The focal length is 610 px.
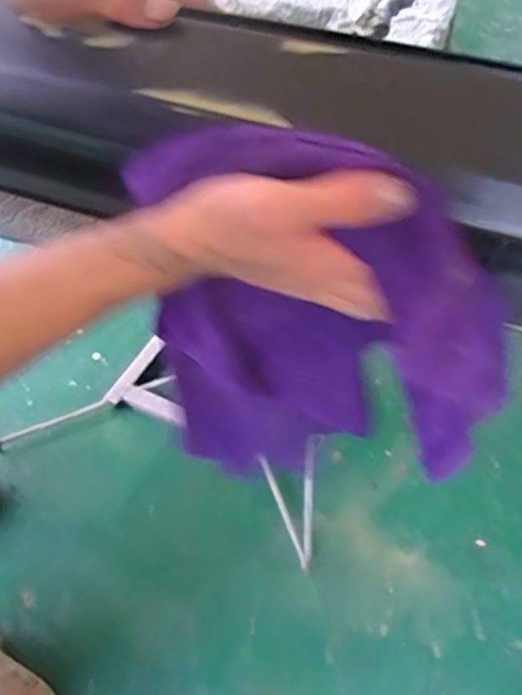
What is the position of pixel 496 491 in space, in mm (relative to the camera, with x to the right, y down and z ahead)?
(363, 222, 934)

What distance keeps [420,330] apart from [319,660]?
0.669 metres

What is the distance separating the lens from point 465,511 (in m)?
0.920

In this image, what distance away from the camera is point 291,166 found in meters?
0.300

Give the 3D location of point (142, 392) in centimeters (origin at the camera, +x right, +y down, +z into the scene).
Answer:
(-20.9, 7.9, 107.3)

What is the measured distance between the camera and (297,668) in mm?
818

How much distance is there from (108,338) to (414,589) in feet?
2.292

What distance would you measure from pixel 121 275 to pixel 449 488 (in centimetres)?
77.0

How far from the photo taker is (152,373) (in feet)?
3.714

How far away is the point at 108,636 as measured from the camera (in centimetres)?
87.0

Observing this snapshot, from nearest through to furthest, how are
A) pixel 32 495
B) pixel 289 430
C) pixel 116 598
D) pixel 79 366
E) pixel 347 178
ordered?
1. pixel 347 178
2. pixel 289 430
3. pixel 116 598
4. pixel 32 495
5. pixel 79 366

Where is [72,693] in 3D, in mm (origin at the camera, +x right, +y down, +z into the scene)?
(-254, 467, 825)

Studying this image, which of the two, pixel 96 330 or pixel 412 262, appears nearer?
pixel 412 262

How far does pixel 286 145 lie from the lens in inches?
11.94

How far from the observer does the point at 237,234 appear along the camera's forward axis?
0.308m

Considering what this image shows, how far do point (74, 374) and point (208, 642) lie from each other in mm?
541

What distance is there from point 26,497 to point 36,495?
0.058 feet

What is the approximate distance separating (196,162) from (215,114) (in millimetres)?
27

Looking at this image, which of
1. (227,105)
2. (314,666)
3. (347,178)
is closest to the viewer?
(347,178)

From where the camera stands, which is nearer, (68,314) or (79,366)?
(68,314)

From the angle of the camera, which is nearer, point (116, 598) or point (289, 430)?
point (289, 430)

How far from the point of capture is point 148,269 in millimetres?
312

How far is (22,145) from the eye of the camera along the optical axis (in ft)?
1.315
